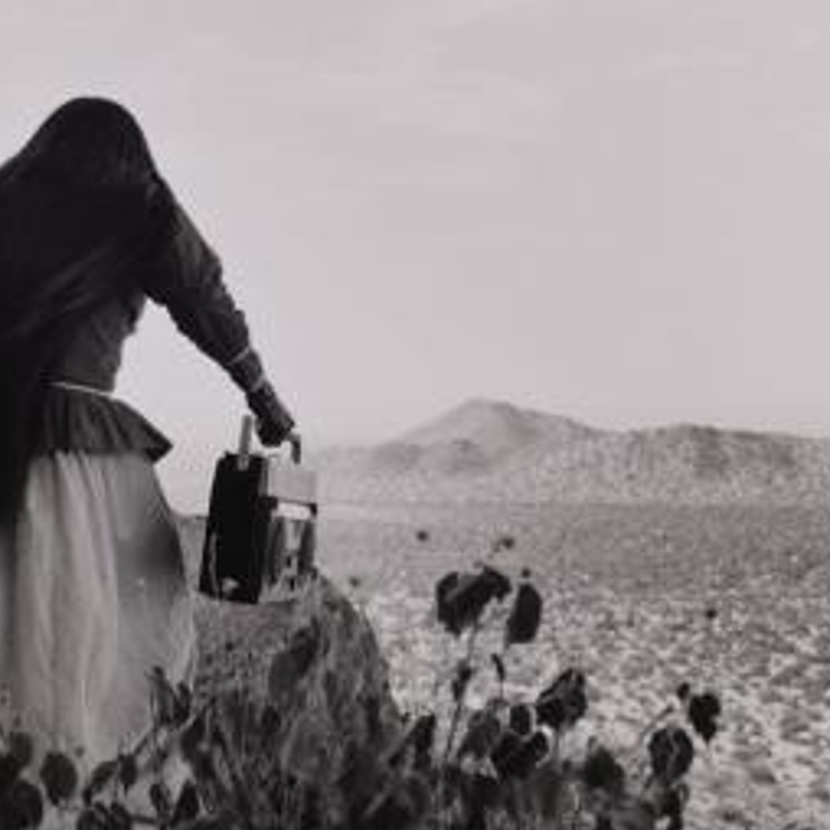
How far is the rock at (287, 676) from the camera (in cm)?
201.4
